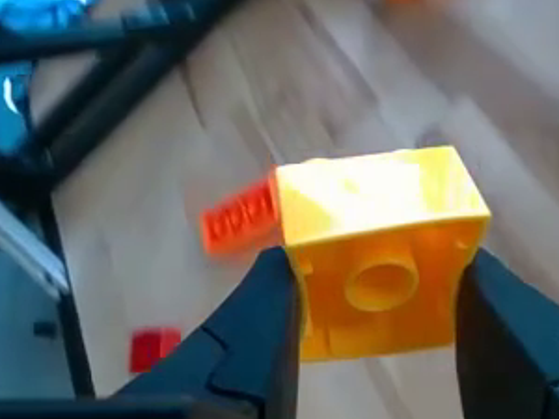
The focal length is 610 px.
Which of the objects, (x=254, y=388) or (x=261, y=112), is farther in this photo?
(x=261, y=112)

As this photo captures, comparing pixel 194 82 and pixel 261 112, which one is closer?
pixel 261 112

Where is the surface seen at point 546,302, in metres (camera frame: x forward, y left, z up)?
(0.082, -0.037, -0.013)

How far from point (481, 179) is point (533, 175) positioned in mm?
30

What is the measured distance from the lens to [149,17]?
0.504 metres

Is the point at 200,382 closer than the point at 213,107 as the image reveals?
Yes

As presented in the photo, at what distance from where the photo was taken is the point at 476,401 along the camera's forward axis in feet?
0.288

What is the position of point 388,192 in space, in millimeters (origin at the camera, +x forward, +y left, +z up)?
(97, -18, 3)

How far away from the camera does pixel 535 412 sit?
0.069 metres

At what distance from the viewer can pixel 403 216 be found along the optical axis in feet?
0.305

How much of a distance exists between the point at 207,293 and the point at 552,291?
0.789ft

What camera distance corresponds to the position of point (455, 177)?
0.098 metres

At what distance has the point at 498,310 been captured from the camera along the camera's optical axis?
0.080 m

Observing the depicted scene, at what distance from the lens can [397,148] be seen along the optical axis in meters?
0.386

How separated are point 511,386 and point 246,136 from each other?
1.334ft

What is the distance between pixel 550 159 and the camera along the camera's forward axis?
1.068 ft

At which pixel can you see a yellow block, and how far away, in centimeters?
(379, 250), 9.5 centimeters

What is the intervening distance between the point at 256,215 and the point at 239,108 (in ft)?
0.362
